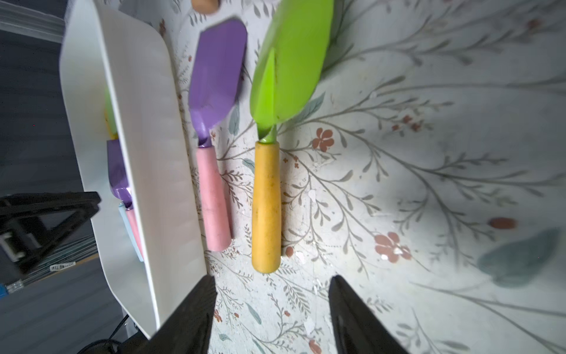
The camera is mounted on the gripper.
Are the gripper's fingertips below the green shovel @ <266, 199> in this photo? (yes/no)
yes
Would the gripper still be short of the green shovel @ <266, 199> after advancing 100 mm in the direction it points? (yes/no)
no
